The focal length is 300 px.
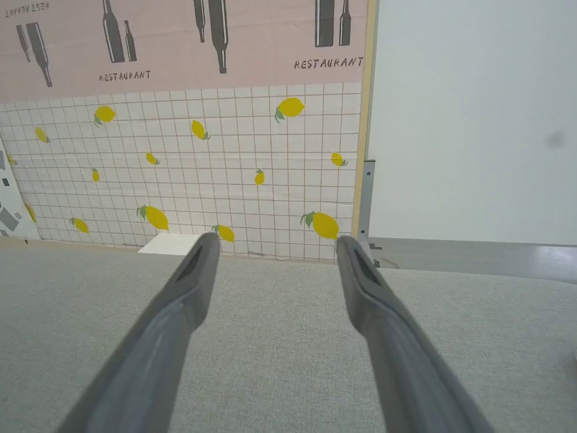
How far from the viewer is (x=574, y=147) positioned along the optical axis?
3.018 feet

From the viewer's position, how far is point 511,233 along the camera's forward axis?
1.048m

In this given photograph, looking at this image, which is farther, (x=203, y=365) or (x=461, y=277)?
(x=461, y=277)

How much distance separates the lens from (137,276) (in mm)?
416

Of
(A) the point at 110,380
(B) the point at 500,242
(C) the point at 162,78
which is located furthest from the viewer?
(B) the point at 500,242

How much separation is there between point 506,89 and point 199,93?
895 millimetres

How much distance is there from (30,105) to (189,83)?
1.958 feet

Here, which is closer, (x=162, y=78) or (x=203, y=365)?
(x=203, y=365)

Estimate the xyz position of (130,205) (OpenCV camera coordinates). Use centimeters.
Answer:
(-57.0, -4.0, 102.2)

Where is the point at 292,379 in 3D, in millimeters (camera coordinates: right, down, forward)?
(3, 142, 257)

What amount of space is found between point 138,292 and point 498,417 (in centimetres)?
38.9

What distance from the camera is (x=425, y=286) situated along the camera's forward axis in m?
0.397

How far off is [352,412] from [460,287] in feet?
0.821

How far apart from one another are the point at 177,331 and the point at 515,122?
1146mm

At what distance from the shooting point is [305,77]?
2.586 ft

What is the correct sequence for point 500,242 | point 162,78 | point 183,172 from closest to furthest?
point 162,78 → point 183,172 → point 500,242

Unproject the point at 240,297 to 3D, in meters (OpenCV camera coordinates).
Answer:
(-0.060, 0.102, 0.366)

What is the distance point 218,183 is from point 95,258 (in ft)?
1.665

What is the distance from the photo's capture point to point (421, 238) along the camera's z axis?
110.1cm

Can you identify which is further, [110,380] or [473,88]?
[473,88]

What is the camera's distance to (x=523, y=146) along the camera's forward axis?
3.079 ft

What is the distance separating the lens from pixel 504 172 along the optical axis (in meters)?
0.976

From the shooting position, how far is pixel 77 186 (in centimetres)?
102.0
